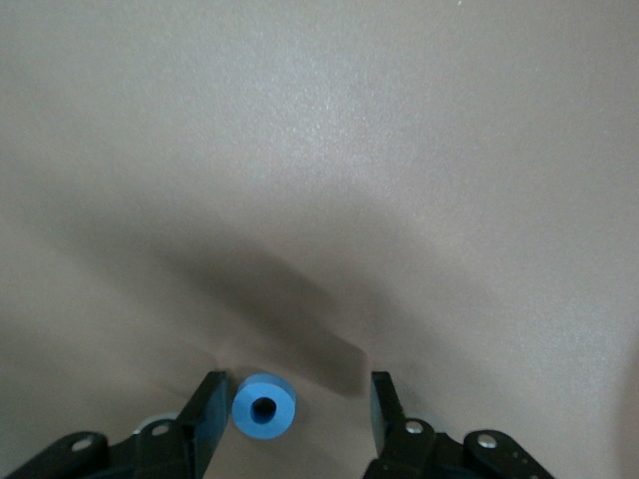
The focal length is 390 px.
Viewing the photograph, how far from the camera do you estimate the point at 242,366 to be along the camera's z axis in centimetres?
15.8

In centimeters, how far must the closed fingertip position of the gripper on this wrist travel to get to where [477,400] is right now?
7.7

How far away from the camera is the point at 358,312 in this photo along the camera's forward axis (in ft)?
0.515

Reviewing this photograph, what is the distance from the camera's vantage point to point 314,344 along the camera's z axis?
15.8 cm

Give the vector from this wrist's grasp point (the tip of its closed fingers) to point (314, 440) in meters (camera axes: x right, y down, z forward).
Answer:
(0.007, 0.022, 0.000)

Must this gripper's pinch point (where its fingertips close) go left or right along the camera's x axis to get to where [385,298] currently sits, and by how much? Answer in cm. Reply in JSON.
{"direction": "right", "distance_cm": 3.6}

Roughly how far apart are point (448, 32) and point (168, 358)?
0.546ft

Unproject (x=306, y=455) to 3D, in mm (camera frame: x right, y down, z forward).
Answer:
(-7, 91, 165)

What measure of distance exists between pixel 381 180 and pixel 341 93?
36 mm

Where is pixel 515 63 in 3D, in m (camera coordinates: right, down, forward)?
(0.073, -0.068, 0.145)

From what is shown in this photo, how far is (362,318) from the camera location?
0.517 ft

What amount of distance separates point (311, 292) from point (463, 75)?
4.01 inches

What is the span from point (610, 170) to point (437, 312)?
89 millimetres

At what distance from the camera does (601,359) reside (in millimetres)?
166

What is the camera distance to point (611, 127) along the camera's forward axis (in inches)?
5.93

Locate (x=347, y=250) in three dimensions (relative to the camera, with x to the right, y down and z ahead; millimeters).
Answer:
(10, 3, 153)

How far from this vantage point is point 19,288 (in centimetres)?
14.8

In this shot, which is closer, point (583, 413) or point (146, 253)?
point (146, 253)

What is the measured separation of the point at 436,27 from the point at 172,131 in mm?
105

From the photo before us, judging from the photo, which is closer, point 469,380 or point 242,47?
point 242,47

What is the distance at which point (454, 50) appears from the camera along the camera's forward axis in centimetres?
14.3

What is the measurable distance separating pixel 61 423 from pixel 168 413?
0.142 feet

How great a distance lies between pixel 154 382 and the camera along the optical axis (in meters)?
0.157

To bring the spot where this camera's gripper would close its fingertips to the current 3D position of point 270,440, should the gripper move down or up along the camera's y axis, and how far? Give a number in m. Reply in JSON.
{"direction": "down", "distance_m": 0.022}

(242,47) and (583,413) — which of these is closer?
(242,47)
